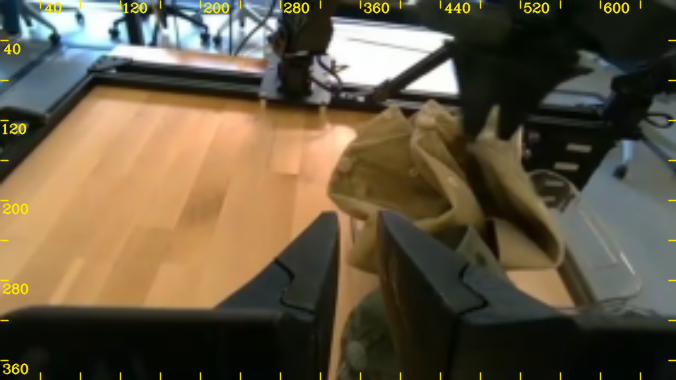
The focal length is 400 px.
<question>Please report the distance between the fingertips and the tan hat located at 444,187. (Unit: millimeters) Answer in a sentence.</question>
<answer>The tan hat located at 444,187 sits 206 millimeters from the gripper's fingertips.</answer>
